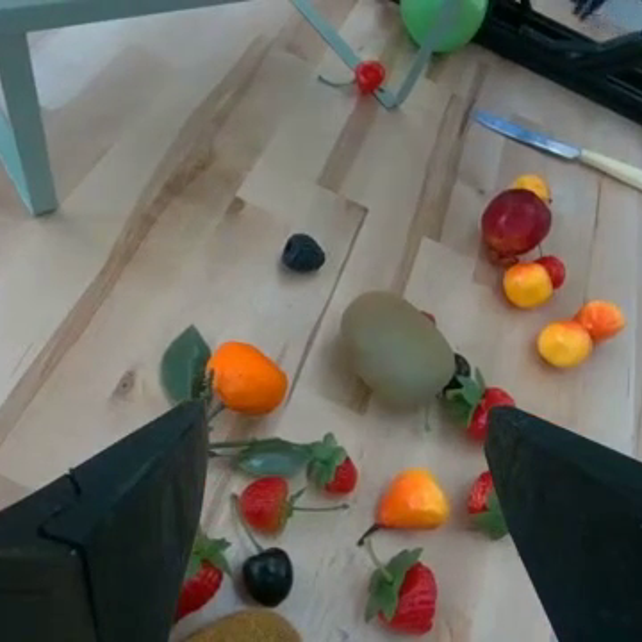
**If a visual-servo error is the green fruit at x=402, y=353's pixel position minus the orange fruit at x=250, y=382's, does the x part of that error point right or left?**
Right.

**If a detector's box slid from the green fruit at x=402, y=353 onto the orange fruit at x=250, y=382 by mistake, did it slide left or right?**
Left.

